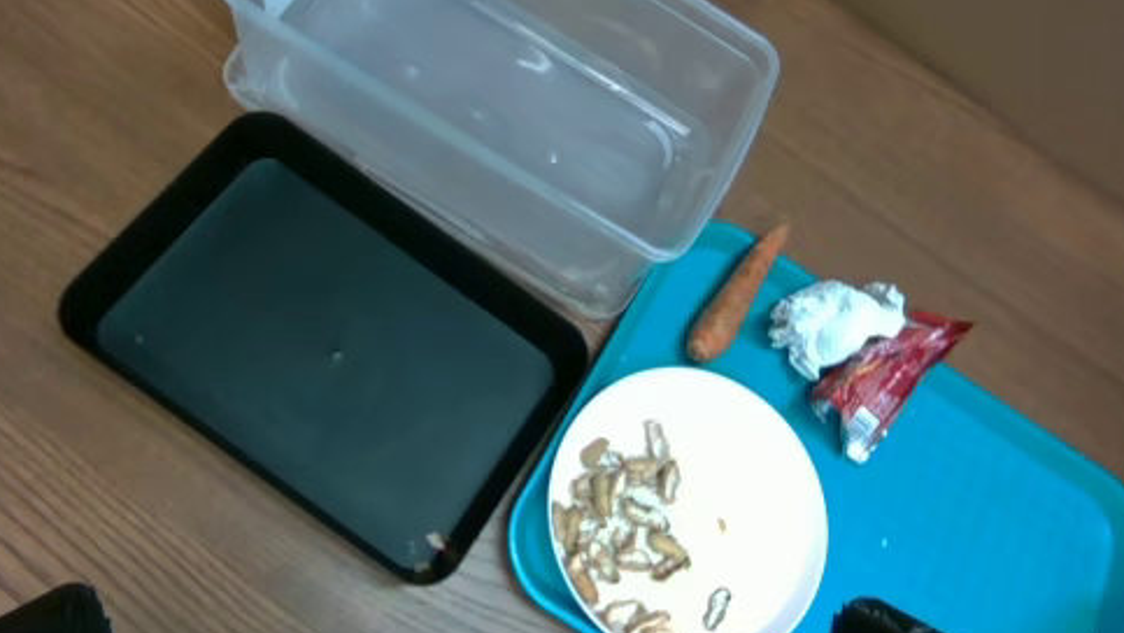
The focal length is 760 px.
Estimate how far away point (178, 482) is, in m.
0.436
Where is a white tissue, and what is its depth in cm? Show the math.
Position in the image: (829, 315)
Edges: (784, 347), (894, 286)
Apparent size = sqrt((894 - 784)^2 + (347 - 286)^2) = 126 px
Actual size: about 8.8 cm
Distance from the camera = focal length * actual size / apparent size = 760 * 8.8 / 126 = 53.1 cm
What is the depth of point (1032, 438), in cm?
55.0
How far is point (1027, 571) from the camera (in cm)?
52.9
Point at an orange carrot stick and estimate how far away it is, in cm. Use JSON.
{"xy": [715, 331], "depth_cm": 50.5}
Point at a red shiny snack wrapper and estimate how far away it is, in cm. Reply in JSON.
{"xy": [866, 389], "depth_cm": 51.4}
